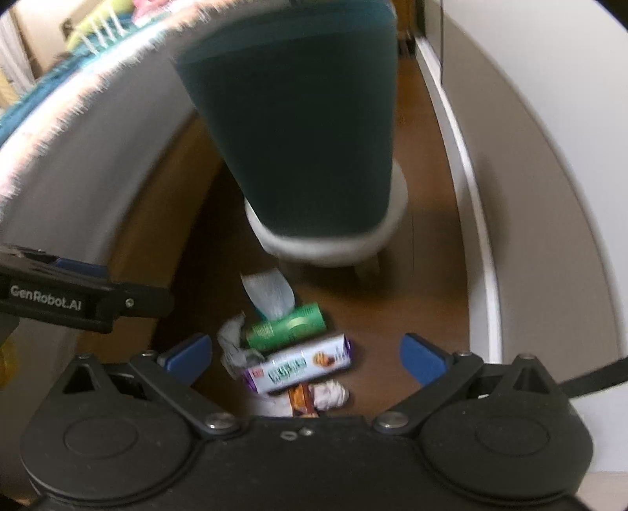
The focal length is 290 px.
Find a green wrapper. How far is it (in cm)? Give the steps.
Position in the image: (267, 336)
Endpoints: (248, 344), (321, 315)
Size in pixels = √((321 − 248)² + (344 − 315)²) = 79 px
True size ≈ 14.3 cm
Depth = focal length × true size / size in pixels = 290 × 14.3 / 79 = 52.5 cm
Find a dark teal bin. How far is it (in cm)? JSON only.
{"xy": [293, 89], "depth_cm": 21.4}
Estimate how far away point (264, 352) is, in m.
0.518
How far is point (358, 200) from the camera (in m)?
0.340
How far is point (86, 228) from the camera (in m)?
0.293
